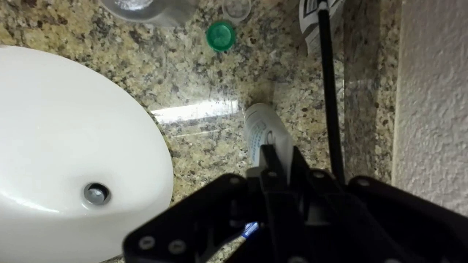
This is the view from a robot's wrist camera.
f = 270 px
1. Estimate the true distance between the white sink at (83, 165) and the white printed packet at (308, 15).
approximately 0.33 m
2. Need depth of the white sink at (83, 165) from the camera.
approximately 0.36 m
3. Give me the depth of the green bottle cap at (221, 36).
approximately 0.30 m
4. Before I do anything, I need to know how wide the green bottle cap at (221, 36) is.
approximately 0.03 m
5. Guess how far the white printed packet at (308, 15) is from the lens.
approximately 0.23 m
